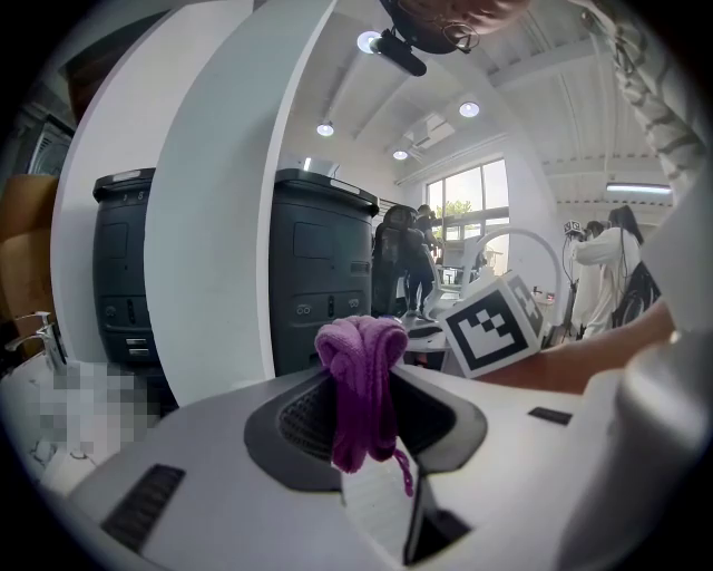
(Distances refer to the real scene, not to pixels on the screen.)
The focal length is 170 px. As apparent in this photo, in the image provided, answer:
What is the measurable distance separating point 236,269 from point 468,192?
6.13 meters

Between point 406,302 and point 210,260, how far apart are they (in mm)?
1255

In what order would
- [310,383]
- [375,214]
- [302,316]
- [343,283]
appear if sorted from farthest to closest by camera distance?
[375,214], [343,283], [302,316], [310,383]

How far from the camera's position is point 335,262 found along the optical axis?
0.65 metres

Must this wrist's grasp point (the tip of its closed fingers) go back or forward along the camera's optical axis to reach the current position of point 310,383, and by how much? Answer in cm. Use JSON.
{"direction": "back", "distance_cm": 3.2}

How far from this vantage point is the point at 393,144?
4717 mm

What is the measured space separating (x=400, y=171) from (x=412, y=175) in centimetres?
82.4

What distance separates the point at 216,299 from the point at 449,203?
6412mm

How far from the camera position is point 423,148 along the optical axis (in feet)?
15.12

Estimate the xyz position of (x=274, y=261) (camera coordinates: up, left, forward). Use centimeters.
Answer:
(7.7, 27.8, 51.8)

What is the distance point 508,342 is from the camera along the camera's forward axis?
0.338 ft

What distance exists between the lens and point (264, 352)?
0.31m

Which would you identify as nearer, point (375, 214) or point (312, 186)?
point (312, 186)

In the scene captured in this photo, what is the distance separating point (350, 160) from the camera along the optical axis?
5.00 metres

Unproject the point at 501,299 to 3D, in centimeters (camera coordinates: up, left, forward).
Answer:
(-1.1, -10.9, 10.7)

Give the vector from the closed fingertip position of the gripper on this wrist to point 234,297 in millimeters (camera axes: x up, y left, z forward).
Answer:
(33, 214, 133)

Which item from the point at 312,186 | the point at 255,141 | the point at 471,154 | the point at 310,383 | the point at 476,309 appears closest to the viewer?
the point at 310,383

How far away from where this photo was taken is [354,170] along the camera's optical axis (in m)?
5.18

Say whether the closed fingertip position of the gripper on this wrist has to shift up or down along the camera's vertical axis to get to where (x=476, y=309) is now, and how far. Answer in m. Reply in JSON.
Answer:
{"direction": "up", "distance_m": 0.034}

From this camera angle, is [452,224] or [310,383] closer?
[310,383]

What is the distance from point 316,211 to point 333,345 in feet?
1.90

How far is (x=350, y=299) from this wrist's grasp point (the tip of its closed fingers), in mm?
612

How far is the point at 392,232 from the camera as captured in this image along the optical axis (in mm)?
1091

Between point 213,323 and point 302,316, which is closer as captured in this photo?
point 213,323

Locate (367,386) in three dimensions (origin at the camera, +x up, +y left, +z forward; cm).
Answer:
(-5.7, -0.4, 8.6)

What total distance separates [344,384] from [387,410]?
33 mm

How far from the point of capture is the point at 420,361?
0.17 m
